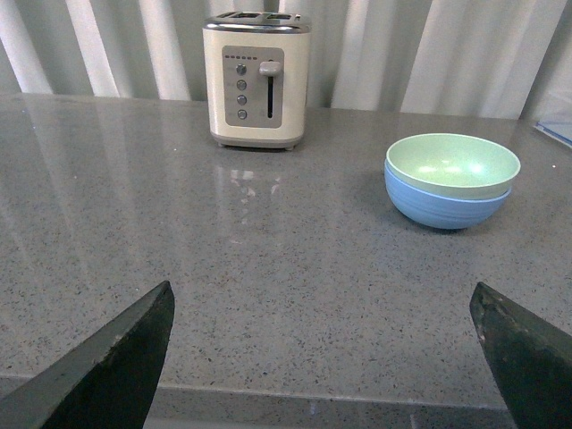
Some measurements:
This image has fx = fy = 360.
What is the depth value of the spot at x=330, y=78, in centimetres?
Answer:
I'd say 77.4cm.
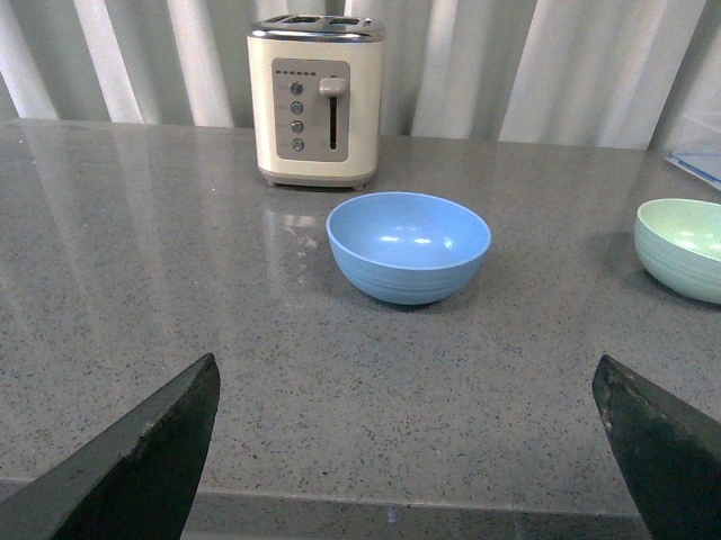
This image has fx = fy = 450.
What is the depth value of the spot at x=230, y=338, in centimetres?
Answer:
I'd say 32.4cm.
